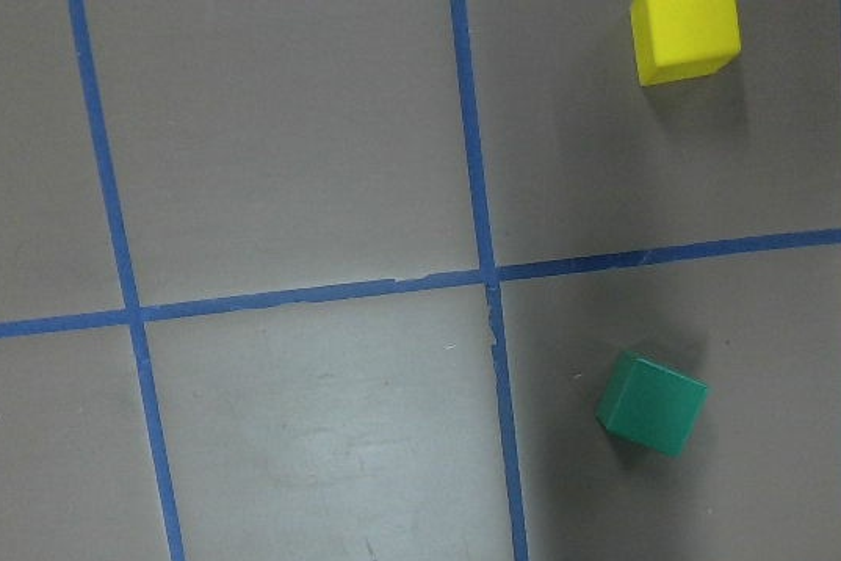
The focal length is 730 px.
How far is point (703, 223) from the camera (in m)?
0.474
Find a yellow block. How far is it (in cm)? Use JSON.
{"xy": [685, 38], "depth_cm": 40.5}
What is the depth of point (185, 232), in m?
0.473
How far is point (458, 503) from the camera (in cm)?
50.7
